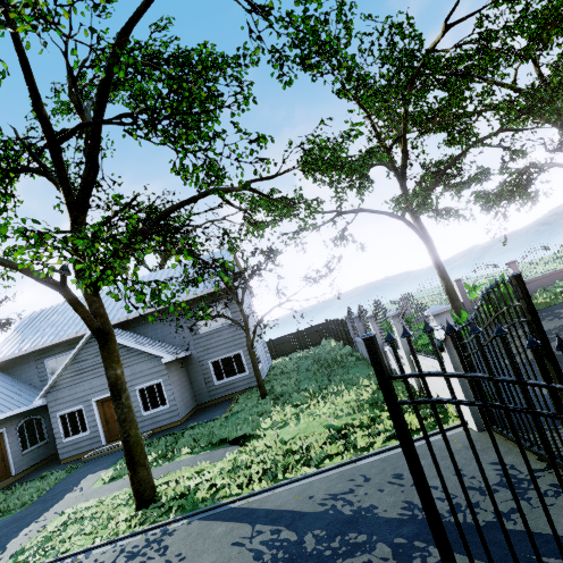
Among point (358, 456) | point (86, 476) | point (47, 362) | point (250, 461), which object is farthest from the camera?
point (47, 362)

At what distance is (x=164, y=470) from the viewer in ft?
37.6

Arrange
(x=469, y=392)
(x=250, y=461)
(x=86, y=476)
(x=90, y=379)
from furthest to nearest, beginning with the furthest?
(x=90, y=379) → (x=86, y=476) → (x=250, y=461) → (x=469, y=392)

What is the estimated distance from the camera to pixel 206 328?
68.5ft

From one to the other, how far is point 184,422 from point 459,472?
656 inches

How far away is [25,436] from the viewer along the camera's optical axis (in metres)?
18.6

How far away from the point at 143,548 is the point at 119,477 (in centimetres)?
601

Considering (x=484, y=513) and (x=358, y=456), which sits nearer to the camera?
(x=484, y=513)

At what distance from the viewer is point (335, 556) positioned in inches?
202

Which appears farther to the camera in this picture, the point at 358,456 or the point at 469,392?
the point at 358,456

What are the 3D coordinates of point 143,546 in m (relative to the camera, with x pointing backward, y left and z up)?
(-7.31, 2.75, -5.29)

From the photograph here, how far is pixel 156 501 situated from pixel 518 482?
26.6 ft

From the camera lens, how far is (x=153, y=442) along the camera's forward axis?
1530 centimetres

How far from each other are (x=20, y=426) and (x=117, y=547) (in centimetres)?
1478

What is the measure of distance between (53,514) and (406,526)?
10609mm

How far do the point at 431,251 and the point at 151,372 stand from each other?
16.2m

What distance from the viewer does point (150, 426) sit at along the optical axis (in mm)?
17407

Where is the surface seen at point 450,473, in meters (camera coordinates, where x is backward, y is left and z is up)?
(-6.25, -2.87, -3.29)

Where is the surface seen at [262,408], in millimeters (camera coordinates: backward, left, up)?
(-14691, 764, -5107)

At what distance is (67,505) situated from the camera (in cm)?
1115

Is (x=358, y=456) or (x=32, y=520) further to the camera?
(x=32, y=520)

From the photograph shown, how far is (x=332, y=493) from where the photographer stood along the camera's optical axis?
273 inches

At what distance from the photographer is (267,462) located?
9357 mm
